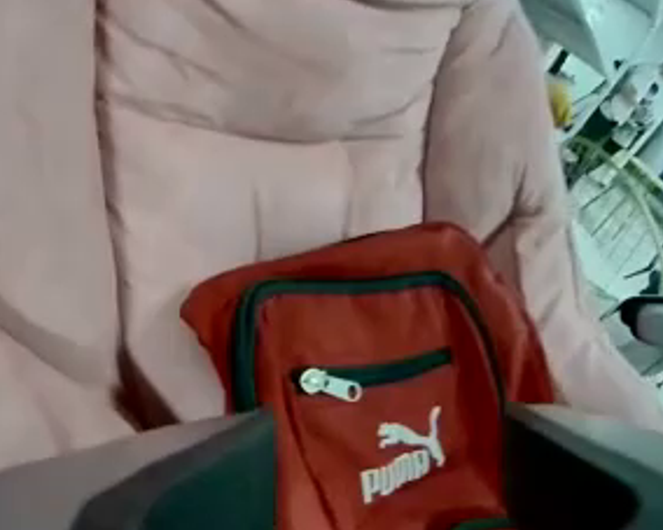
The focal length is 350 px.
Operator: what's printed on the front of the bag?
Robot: It has a white PUMA logo with a leaping cat above the lettering.
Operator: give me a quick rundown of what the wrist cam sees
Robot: A bag with a zipped front pocket is resting on a padded, pale pink chair. Dark gripper fingers come in from the bottom corners, and there's a blurry, cluttered background at the upper right.
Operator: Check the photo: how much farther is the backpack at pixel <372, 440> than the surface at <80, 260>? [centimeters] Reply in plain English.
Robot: Compared with the surface at <80, 260>, the backpack at pixel <372, 440> is farther from the lens by 3.8 centimeters.
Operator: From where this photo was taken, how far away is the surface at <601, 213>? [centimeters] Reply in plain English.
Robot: The z-distance from the camera to the surface at <601, 213> is 273.4 centimeters.
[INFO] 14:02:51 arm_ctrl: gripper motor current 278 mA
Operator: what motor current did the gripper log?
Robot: 278 mA
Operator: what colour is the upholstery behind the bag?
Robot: The upholstery is a pale pink.
